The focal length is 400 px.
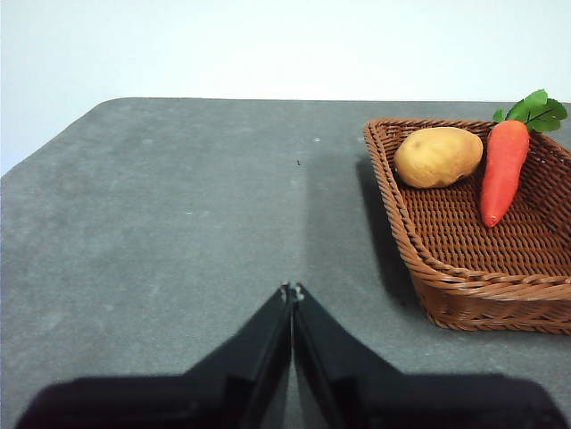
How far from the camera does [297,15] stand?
26.80 inches

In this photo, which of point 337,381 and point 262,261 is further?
point 262,261

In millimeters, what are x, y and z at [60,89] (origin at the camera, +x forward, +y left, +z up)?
(740, 421, 227)

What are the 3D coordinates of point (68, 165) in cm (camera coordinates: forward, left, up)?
(48.4, 26.6, 5.8)

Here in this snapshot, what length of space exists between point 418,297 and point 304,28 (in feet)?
1.845

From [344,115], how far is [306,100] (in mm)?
108

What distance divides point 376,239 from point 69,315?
0.807 ft

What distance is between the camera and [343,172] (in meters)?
0.475

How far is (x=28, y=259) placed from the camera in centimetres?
32.9

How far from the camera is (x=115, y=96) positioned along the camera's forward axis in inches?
29.40

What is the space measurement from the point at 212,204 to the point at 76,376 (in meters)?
0.207

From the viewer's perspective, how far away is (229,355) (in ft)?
0.281

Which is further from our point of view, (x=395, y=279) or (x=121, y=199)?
(x=121, y=199)

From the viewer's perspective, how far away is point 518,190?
42.7 centimetres

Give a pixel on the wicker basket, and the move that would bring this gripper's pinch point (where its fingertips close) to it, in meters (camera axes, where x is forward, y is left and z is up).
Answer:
[427, 268], offset (0.103, -0.079, -0.004)

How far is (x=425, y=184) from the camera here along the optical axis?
0.408 m

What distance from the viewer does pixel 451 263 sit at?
32.2 centimetres

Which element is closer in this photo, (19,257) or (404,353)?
(404,353)
